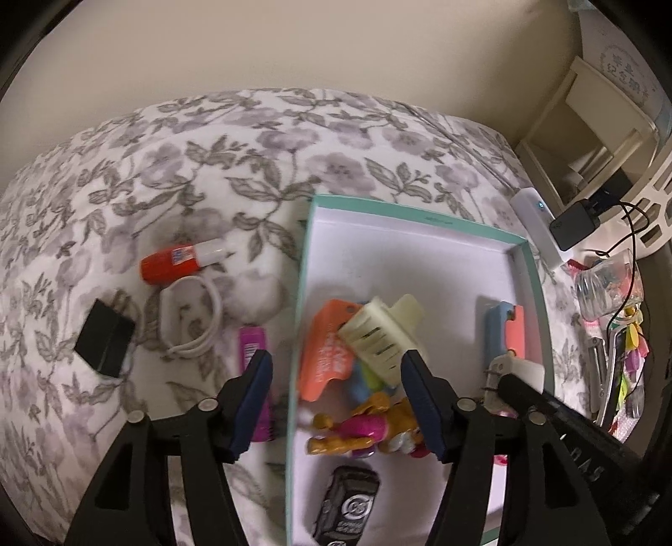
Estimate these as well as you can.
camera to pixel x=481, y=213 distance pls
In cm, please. Approximately 26.2 cm.
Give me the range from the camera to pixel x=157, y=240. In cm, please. 19.4 cm, roughly.
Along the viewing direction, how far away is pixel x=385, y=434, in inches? Approximately 5.1 in.
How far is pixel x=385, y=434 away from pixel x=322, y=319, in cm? Approximately 8.2 cm.
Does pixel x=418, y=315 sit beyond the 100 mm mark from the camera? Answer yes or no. Yes.
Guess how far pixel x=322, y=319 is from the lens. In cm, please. 16.5 cm.
